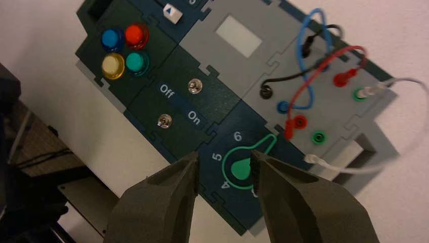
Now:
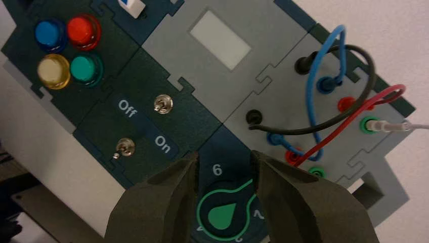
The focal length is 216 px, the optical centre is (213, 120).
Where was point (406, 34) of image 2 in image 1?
[395, 30]
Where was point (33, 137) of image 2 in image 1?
[84, 128]
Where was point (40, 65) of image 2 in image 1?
[103, 61]
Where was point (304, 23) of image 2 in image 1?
[303, 20]
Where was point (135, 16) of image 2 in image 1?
[175, 22]
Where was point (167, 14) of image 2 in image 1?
[198, 20]
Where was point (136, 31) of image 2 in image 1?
[175, 33]
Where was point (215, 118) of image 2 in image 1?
[235, 95]
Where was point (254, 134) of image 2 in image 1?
[266, 106]
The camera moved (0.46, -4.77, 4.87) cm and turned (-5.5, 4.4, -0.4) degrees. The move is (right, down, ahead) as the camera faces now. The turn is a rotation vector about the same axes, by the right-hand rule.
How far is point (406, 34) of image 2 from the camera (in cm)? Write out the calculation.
In image 1: (395, 30)
Lens distortion: small
Without the rotation = (395, 30) rotated by (5.5, -4.4, 0.4) degrees = (376, 12)
Parallax in x = 376 - 406 = -30 px
Pixels from centre = 376 - 213 = 163 px
Depth = (focal length * move right - pixels from centre * move ahead) / parallax = (216 * 0.46 - 163 * 4.87) / (-30) = (99.36 - 793.81) / (-30) = -694.45 / (-30) = 23.1 cm
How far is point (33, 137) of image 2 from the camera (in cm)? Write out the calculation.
In image 1: (84, 128)
Lens distortion: small
Without the rotation = (84, 128) rotated by (5.5, -4.4, 0.4) degrees = (60, 106)
Parallax in y = 106 - 137 = -31 px
Pixels from centre = 106 - 120 = -14 px
Depth = (focal length * move down - pixels from centre * move ahead) / parallax = (216 * (-4.77) - (-14) * 4.87) / (-31) = (-1030.32 - (-68.18)) / (-31) = -962.14 / (-31) = 31.0 cm
